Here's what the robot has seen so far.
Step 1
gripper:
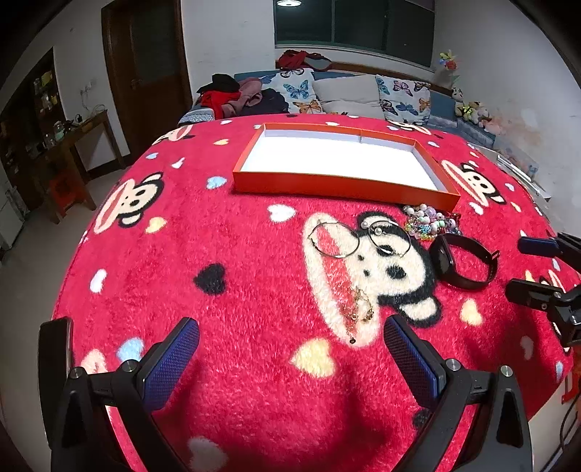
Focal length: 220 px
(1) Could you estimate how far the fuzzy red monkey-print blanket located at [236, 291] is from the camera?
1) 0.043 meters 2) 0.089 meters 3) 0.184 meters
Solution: 3
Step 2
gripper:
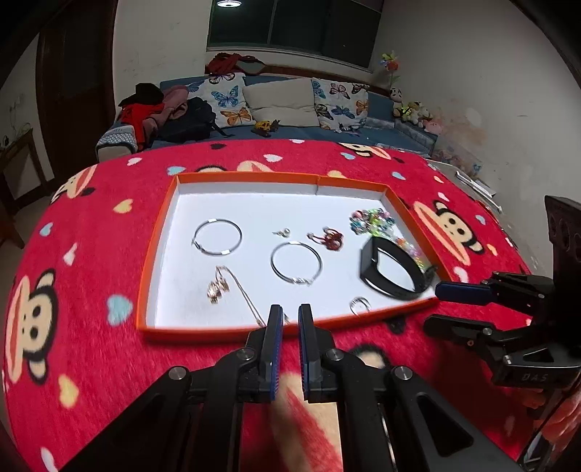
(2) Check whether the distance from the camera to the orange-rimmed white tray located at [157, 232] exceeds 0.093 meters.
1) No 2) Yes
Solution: 2
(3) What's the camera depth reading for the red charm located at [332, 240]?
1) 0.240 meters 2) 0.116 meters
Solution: 1
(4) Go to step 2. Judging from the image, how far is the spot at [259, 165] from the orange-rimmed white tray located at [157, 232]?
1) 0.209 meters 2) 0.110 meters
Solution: 1
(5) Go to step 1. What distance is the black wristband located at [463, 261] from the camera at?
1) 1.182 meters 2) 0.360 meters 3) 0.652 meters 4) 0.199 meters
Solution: 4
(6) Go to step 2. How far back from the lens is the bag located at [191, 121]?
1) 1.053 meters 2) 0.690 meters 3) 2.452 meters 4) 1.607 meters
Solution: 1
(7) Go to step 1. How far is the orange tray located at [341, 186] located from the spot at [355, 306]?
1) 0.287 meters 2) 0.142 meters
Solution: 2
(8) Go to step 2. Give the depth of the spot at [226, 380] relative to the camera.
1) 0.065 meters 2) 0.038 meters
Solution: 1
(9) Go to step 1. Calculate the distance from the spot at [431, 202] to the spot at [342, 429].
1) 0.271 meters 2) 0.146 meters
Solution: 1
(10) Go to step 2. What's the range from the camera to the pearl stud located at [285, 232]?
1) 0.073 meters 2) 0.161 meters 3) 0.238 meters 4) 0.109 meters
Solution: 3
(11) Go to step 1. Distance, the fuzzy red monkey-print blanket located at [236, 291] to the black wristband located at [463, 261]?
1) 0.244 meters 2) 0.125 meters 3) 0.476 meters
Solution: 1
